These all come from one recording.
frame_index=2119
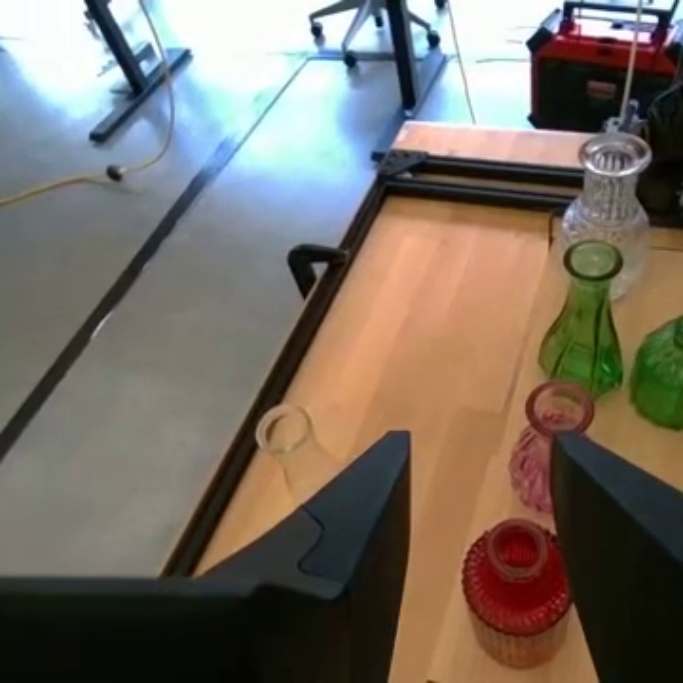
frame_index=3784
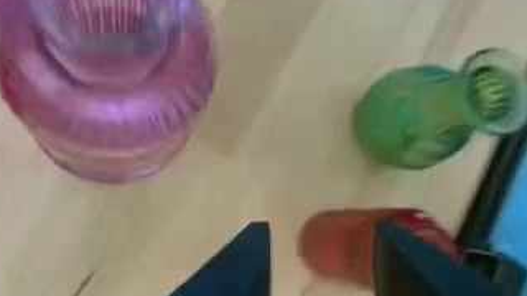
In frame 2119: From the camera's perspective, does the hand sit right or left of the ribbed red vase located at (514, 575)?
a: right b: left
b: left
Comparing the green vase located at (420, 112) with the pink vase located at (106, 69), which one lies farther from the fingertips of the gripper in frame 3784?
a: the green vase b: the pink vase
a: the green vase
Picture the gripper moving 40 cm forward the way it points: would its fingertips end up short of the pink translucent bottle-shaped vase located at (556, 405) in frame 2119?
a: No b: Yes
a: No
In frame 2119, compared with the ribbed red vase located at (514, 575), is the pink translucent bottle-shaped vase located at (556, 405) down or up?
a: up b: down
a: up
